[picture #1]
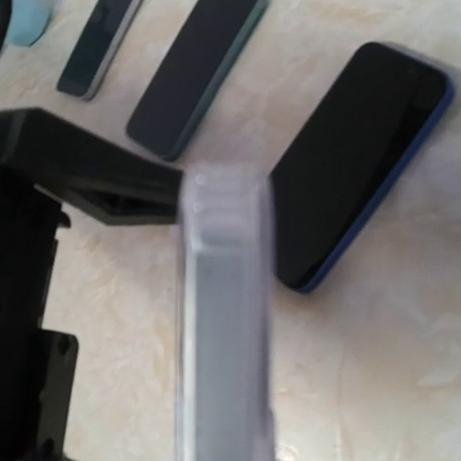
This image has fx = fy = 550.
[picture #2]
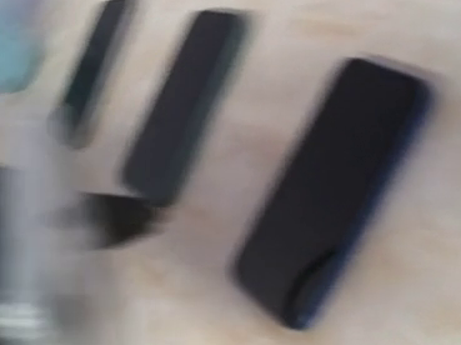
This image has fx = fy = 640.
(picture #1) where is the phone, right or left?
right

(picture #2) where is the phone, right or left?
right

